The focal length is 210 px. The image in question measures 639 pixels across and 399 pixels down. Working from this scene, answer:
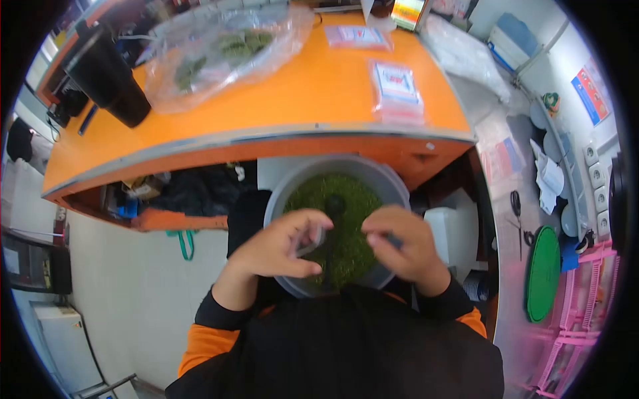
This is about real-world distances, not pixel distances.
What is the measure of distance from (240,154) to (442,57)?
524mm

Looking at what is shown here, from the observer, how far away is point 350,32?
0.987 feet

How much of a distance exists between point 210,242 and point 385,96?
1.149m

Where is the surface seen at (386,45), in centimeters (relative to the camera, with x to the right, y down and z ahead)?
(14.8, -32.1, 30.3)

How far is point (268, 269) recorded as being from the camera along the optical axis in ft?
0.739

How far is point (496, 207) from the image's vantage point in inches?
10.60

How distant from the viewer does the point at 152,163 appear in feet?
0.904

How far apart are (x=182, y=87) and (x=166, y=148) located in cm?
11.2

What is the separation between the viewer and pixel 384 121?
26.2 cm

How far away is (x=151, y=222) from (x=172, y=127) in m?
1.055

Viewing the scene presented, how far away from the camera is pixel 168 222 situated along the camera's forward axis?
37.58 inches

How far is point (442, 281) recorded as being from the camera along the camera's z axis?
213 mm

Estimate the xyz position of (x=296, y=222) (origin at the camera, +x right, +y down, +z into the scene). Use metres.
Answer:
(-0.020, 0.024, 0.246)

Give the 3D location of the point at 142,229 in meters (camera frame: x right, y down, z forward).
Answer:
(-1.098, 0.170, 0.970)

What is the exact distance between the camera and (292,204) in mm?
431

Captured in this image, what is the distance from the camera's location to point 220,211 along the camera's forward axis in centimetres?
96.7
